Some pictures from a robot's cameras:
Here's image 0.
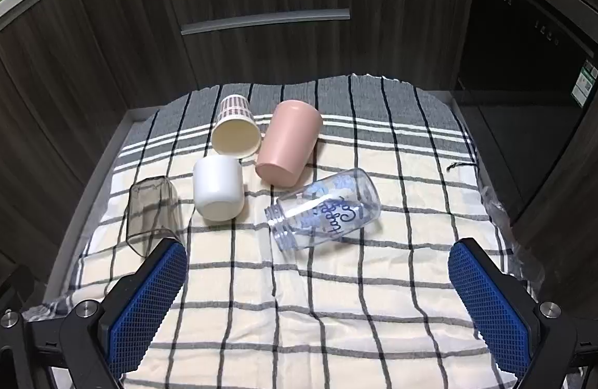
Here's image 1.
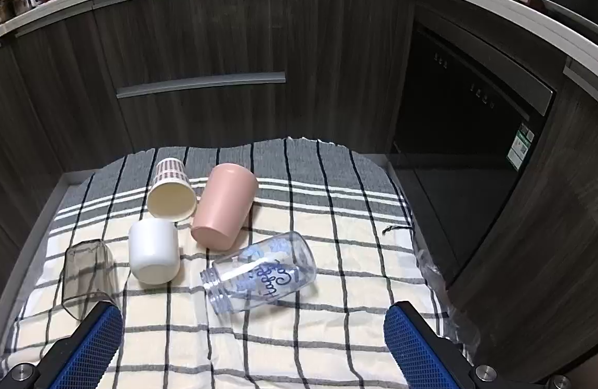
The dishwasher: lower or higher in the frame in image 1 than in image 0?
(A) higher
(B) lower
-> (B)
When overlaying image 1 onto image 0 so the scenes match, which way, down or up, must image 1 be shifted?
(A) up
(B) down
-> (A)
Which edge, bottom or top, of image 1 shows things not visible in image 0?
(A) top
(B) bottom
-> (A)
